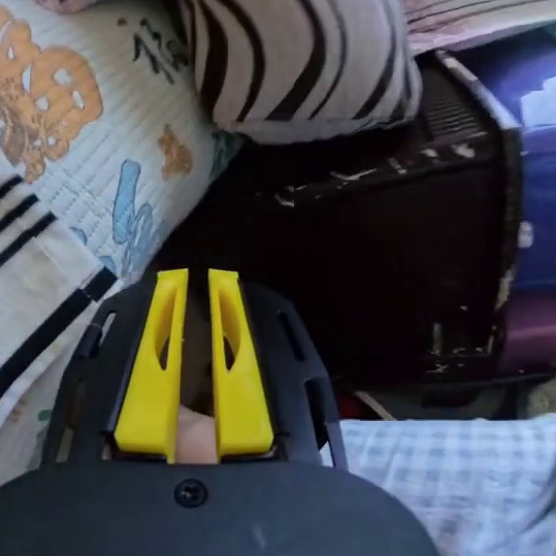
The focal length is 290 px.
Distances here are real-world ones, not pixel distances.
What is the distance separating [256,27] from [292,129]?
10.2 centimetres

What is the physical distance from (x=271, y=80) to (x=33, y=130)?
0.195m

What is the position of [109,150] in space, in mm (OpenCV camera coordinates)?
(-126, -101, 184)

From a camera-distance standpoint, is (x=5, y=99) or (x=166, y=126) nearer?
(x=5, y=99)

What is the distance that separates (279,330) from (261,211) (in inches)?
11.79

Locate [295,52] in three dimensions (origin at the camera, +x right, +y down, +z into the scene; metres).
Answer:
(0.026, -0.185, 0.200)

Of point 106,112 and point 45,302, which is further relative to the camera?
point 106,112

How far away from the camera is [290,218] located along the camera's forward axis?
366 mm

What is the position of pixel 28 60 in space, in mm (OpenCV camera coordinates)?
(-171, -165, 118)

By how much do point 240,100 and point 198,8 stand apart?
0.354 ft

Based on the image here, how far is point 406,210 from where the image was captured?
316 millimetres

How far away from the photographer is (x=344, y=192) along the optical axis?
32.0 cm

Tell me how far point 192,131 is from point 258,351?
0.876 feet

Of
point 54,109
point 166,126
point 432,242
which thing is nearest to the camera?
point 54,109

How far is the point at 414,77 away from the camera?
10.42 inches

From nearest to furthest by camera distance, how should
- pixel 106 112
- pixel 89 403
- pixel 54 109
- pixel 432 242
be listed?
1. pixel 89 403
2. pixel 54 109
3. pixel 106 112
4. pixel 432 242

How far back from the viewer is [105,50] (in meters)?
0.177

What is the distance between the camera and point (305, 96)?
0.742 ft

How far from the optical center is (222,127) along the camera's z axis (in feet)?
0.890

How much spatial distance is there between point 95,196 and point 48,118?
0.070 m

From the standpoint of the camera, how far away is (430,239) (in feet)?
1.106

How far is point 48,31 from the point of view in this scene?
12.9cm

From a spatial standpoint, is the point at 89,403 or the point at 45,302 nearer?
the point at 89,403
